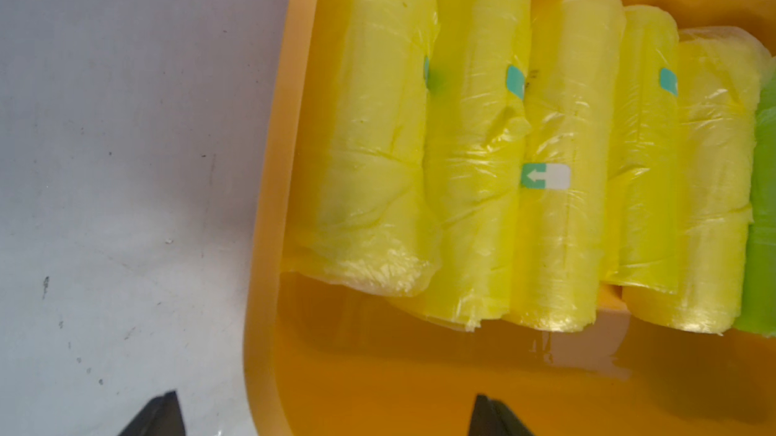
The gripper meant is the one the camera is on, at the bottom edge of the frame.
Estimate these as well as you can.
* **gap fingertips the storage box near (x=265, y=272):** 3.9 cm
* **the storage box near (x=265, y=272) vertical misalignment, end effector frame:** up by 2.1 cm
